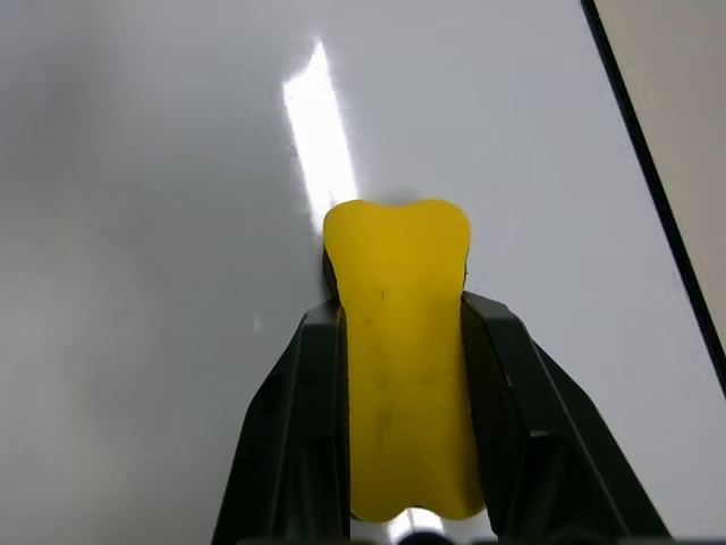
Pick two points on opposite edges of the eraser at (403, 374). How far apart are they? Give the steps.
Physical size ≈ 6.1 cm
Opposite edges: (396, 206), (410, 506)
Apparent size = sqrt((410 - 396)^2 + (506 - 206)^2) = 300 px
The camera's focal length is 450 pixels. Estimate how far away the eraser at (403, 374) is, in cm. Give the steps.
Distance from the camera = focal length * physical size / apparent size = 450 * 6.1 / 300 = 9.2 cm
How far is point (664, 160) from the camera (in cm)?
13.6
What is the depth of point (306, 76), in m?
0.125
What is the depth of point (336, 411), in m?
0.064
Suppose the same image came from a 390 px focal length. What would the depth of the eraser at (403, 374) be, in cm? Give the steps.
Distance from the camera = focal length * physical size / apparent size = 390 * 6.1 / 300 = 7.9 cm
